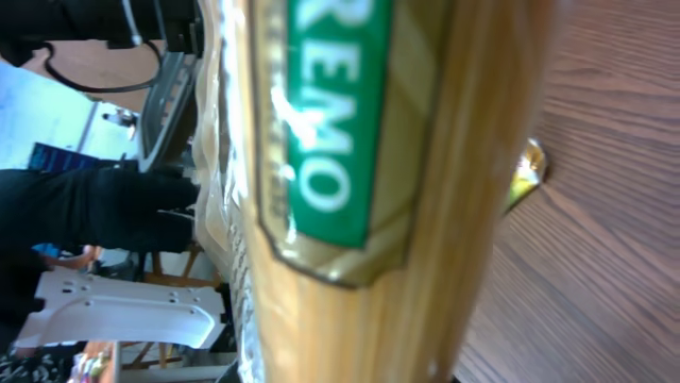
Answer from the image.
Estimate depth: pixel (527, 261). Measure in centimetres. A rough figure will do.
~35 cm
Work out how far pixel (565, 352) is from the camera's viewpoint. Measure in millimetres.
~70 mm
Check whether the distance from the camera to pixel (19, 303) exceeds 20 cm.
Yes
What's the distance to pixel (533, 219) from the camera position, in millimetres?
~352 mm
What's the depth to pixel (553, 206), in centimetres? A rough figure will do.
~34 cm
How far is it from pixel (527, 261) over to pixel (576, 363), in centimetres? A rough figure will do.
~32 cm
